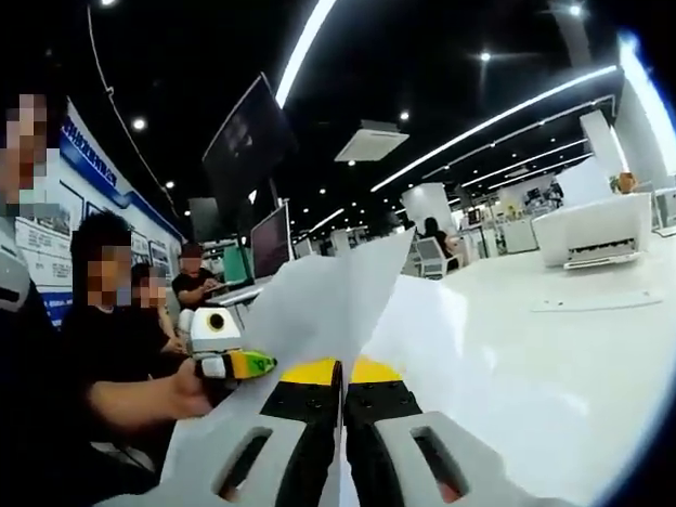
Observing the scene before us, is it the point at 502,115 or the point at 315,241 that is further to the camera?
the point at 315,241

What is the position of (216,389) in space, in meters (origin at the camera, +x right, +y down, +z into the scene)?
(-0.160, 0.178, 0.229)

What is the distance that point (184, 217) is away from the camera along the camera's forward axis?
453.8 cm

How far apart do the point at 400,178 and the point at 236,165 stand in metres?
4.97

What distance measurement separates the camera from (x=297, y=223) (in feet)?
16.84

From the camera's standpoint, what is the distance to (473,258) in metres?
3.11

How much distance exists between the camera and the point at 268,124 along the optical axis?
0.64 metres

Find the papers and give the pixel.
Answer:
(328, 308)

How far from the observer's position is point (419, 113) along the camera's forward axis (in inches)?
116.12

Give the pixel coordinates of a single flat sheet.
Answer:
(594,302)

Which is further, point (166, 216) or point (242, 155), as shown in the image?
point (166, 216)

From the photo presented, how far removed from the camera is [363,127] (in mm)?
2777

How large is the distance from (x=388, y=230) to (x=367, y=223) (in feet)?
1.60

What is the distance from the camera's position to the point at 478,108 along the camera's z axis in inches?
108.46

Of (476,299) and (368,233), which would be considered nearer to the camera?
(476,299)

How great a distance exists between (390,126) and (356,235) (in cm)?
259.8

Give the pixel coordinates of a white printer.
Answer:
[594, 233]

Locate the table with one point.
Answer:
(556, 361)

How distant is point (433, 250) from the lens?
2804 mm

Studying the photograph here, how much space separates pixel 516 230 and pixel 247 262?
5515mm

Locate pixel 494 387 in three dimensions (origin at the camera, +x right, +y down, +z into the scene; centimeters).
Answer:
(16.8, 14.3, 17.0)
